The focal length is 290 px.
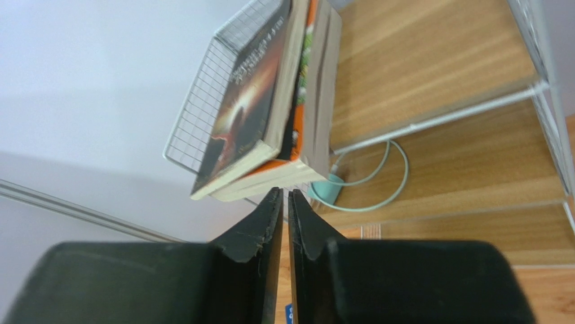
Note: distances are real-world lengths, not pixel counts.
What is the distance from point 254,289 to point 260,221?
47 millimetres

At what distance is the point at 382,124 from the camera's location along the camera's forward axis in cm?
21.7

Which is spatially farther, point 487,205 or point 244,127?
point 487,205

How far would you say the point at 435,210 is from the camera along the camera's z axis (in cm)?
31.6

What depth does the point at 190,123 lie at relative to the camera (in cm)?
33.9

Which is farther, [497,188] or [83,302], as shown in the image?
[497,188]

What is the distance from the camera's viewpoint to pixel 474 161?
0.313m

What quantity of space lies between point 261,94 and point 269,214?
0.522 feet

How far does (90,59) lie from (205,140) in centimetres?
27.0

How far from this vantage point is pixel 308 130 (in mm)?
218

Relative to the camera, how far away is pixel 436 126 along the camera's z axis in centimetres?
36.5

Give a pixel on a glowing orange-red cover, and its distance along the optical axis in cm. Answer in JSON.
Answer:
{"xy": [246, 94], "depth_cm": 27.9}

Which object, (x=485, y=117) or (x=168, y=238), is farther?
(x=168, y=238)

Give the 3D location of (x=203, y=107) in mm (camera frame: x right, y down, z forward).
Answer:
(-99, -66, 357)

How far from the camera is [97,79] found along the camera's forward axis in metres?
0.481

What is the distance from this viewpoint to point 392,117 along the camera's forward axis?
214 millimetres

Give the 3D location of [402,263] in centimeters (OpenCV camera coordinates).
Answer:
(1.3, 1.2, 3.3)

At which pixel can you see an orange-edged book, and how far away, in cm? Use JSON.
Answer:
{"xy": [302, 101], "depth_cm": 22.9}

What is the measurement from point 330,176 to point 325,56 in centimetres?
19.2
